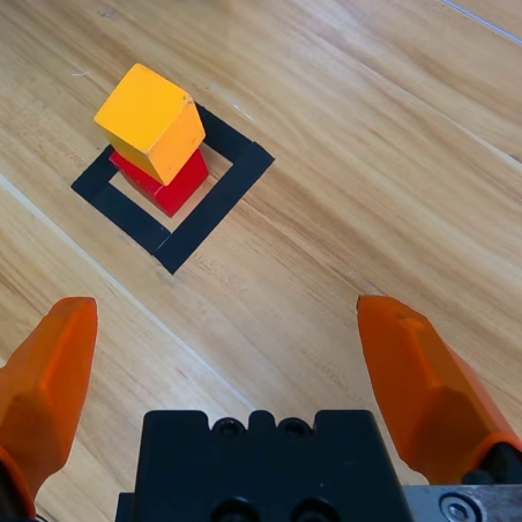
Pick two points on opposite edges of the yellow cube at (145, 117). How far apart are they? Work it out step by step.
Physical size ≈ 5.3 cm
Endpoints: (112, 93), (193, 153)
Apparent size = √((193 − 112)² + (153 − 93)²) = 101 px
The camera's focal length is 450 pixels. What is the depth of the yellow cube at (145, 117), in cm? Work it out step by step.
Depth = focal length × physical size / apparent size = 450 × 5.3 / 101 = 23.6 cm
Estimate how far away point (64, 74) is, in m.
0.34
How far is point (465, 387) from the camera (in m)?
0.10
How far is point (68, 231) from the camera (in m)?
0.32
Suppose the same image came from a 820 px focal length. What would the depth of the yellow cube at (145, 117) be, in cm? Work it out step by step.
Depth = focal length × physical size / apparent size = 820 × 5.3 / 101 = 43.0 cm
